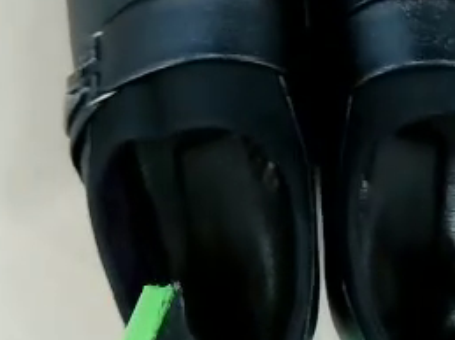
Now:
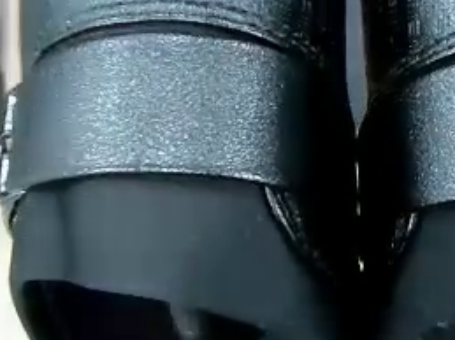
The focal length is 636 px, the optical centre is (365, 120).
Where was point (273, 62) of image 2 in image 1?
moved
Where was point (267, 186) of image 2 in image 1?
moved
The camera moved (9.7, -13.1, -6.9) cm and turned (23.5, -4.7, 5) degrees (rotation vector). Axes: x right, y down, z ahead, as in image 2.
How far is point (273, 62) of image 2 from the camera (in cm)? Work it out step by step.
Same point in image 1: it moved, so can't triangulate
Depth ≈ 10.0 cm
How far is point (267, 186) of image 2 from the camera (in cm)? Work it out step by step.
Same point in image 1: it moved, so can't triangulate
Depth ≈ 9.5 cm
